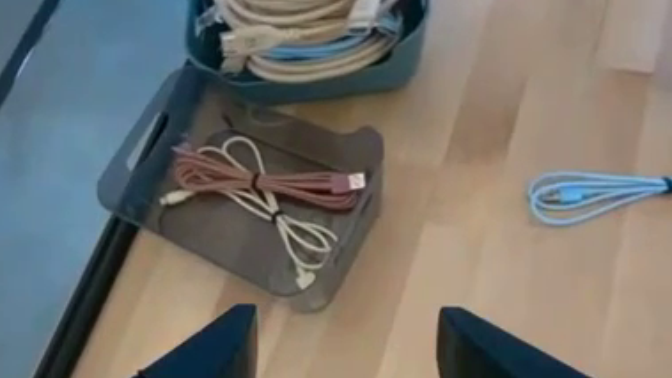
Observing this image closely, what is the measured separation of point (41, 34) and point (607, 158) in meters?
1.865

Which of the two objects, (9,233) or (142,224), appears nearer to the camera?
(142,224)

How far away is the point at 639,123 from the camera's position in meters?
0.472

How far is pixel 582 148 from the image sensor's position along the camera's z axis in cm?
47.0

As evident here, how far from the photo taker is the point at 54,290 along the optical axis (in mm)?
1403

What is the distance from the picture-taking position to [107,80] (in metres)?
1.684

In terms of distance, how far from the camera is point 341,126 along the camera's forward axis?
518 millimetres

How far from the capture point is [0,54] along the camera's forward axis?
71.93 inches

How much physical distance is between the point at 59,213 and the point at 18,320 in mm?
299

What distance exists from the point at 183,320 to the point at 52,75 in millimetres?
1553

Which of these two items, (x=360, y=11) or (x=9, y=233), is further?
(x=9, y=233)

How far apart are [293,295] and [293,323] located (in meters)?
0.022

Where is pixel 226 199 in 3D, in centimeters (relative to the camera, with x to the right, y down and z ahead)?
(-9.7, 1.0, 50.1)

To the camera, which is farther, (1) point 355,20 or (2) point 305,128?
(2) point 305,128

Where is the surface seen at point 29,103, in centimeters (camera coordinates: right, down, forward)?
(-93.8, -26.1, 170.3)

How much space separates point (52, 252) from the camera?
1.453 m

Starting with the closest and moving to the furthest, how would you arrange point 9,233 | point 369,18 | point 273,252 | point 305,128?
point 369,18 → point 273,252 → point 305,128 → point 9,233

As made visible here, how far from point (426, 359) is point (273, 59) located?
0.868 ft

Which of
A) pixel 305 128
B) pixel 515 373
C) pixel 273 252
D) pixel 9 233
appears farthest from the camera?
pixel 9 233

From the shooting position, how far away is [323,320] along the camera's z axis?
440 millimetres

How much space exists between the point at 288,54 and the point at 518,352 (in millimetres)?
412

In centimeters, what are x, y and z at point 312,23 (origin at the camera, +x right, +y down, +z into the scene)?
(-1.8, -11.9, 42.4)

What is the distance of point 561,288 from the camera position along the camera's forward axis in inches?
16.69
